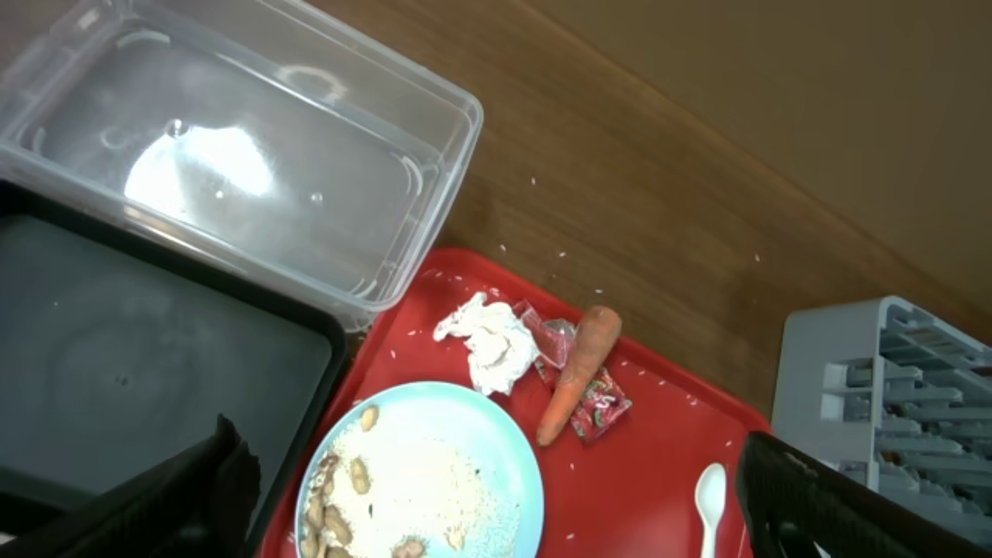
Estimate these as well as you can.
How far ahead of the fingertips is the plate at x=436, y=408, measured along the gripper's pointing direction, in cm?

approximately 24.7 centimetres

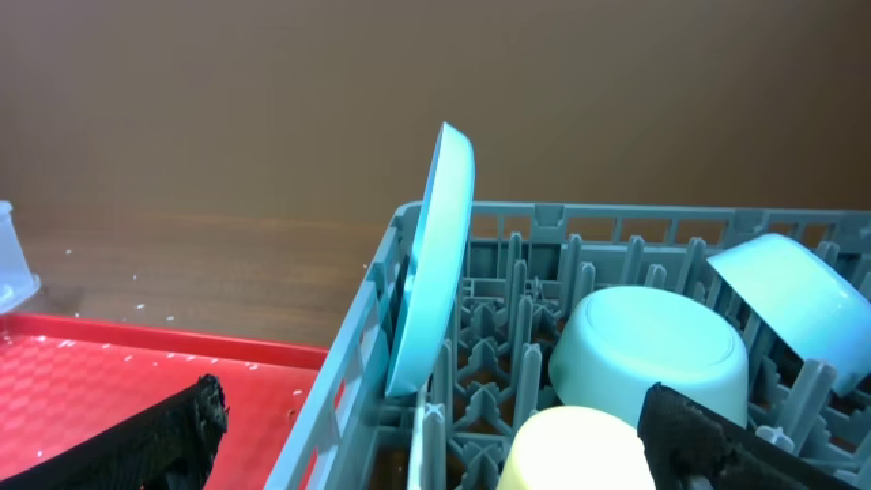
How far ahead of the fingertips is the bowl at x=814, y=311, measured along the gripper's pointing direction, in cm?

approximately 15.5 centimetres

